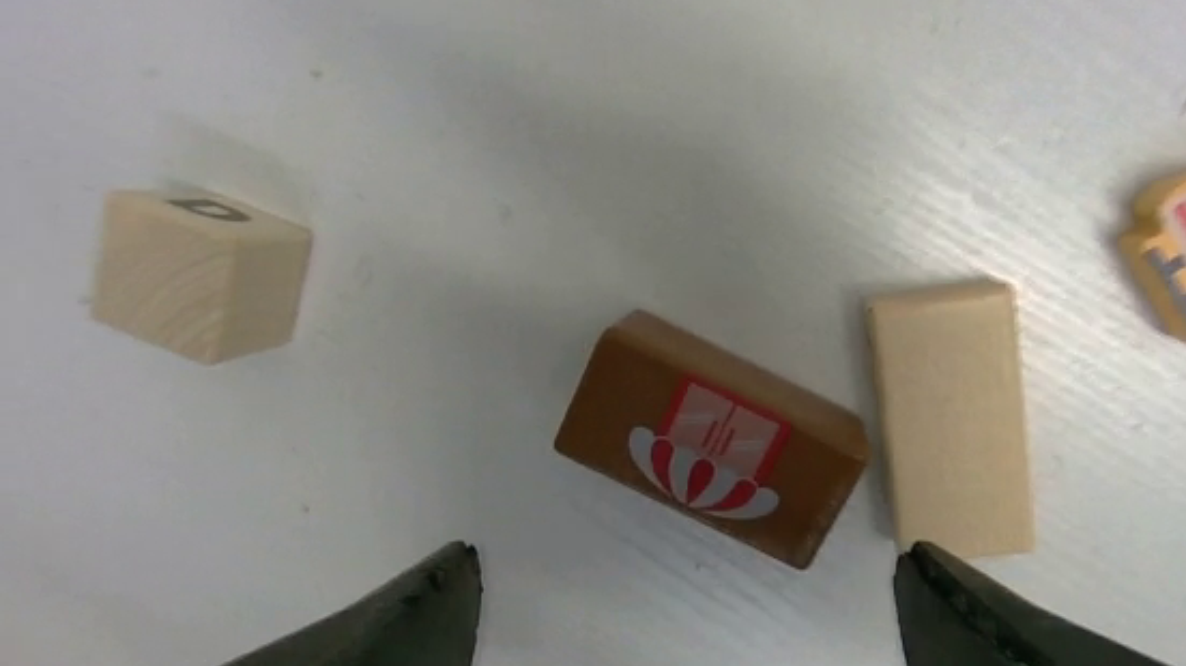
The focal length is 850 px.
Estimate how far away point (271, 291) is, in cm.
19.1
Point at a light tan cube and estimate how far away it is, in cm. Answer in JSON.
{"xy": [203, 271], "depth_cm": 17.4}
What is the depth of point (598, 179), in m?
0.188
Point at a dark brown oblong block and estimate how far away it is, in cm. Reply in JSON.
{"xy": [675, 420], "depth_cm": 17.0}
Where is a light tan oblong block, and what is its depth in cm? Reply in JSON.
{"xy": [948, 362], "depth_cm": 17.6}
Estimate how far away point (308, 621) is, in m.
0.228
